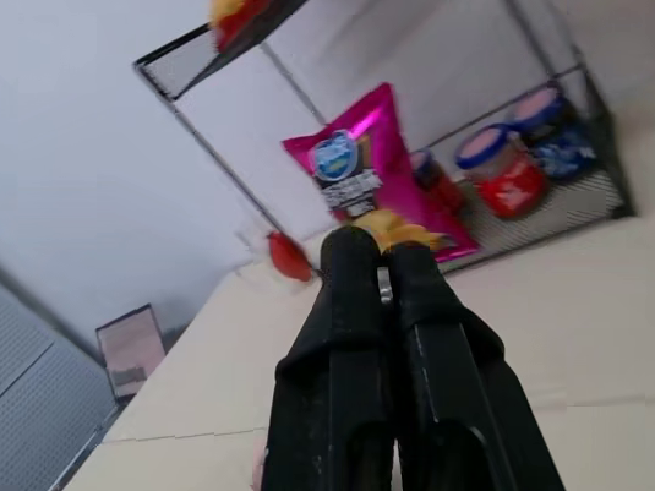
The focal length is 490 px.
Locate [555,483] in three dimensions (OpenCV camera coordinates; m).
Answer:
(0.027, 0.028, 0.057)

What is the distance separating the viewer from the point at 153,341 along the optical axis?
1.167m

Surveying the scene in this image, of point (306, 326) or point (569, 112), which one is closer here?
point (306, 326)

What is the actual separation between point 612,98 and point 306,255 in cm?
42.4

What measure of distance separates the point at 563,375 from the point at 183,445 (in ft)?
1.491

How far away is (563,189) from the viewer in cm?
46.8

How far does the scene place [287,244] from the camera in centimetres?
68.7

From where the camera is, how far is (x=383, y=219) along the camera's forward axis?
0.486 metres

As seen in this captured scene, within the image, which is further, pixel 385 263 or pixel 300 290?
pixel 300 290

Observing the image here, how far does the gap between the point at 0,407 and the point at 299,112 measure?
4.408ft

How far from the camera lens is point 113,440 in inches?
29.58

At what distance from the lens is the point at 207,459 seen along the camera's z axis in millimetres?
521

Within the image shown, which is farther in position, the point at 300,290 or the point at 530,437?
the point at 300,290

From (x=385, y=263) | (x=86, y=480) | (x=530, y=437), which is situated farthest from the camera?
(x=86, y=480)

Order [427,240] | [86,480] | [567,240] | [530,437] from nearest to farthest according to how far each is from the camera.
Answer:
[530,437] < [567,240] < [427,240] < [86,480]

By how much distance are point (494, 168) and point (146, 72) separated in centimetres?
39.5

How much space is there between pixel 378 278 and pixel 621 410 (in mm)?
255

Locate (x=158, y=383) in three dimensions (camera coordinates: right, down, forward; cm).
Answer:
(-28.3, 23.1, 80.9)

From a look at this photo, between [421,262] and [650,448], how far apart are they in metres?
0.238

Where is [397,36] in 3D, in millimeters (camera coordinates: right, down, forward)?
(86, -257, 583)

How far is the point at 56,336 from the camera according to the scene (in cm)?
156.8

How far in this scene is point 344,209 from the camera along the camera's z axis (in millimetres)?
506

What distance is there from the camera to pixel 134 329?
47.78 inches
